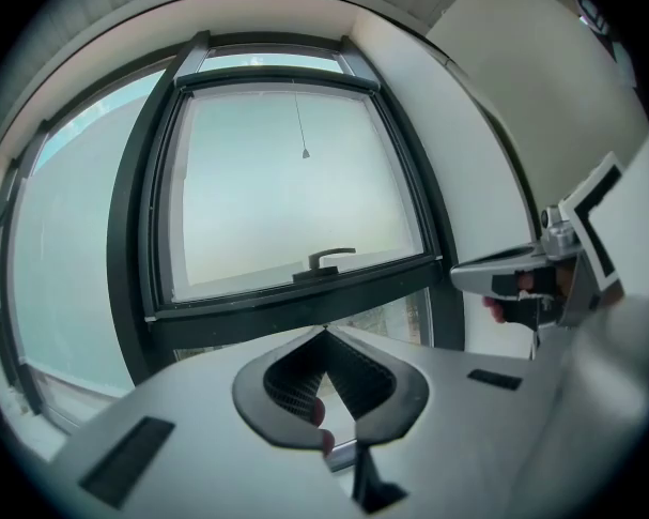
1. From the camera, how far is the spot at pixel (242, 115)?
About 16.4 in.
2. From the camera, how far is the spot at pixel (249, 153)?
About 16.5 in.
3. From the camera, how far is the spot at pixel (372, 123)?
About 22.7 in.
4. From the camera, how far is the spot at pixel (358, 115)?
About 22.1 in.
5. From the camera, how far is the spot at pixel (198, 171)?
About 14.5 in.
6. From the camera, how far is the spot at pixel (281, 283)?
About 16.0 in.
